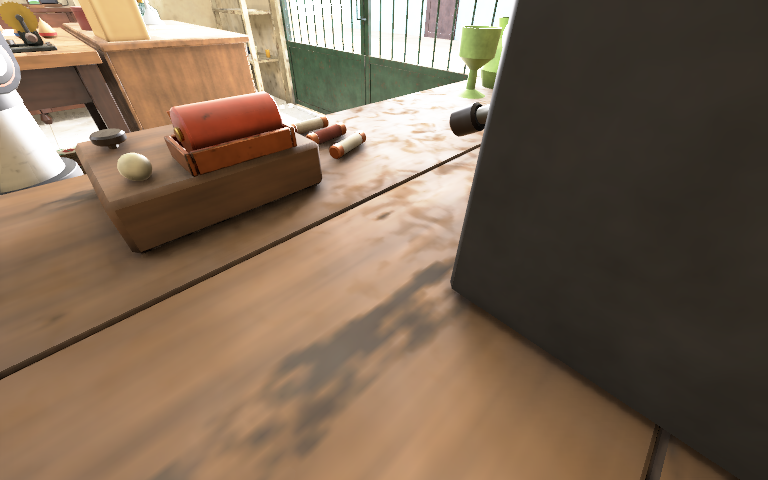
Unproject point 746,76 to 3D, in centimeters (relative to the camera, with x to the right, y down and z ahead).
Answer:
(8.4, -3.8, 7.0)

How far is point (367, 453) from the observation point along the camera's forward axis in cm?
11.7

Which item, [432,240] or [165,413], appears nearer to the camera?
[165,413]

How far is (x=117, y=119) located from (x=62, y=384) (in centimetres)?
155.4

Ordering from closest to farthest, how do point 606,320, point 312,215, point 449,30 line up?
point 606,320, point 312,215, point 449,30

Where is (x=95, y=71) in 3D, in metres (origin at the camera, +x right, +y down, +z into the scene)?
(-1.077, -0.629, 1.134)

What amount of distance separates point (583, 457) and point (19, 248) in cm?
34.2

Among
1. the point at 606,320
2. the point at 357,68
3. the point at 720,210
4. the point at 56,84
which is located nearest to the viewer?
the point at 720,210

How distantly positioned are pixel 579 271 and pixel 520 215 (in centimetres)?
3.1

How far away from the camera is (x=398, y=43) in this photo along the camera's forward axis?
802.4 cm

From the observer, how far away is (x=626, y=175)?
94 millimetres

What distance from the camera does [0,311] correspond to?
0.540 ft

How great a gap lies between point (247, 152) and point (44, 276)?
0.466 ft

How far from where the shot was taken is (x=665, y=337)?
0.349 feet

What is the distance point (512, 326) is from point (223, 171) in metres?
0.209

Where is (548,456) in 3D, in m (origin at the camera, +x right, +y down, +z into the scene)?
(0.063, 0.083, 0.117)

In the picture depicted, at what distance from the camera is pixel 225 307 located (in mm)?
169

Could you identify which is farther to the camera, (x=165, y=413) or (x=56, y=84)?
(x=56, y=84)

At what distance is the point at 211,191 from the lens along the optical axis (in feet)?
0.694

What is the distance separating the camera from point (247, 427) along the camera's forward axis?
123 mm

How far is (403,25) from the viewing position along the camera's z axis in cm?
980.6

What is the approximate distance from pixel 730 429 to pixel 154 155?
342 mm
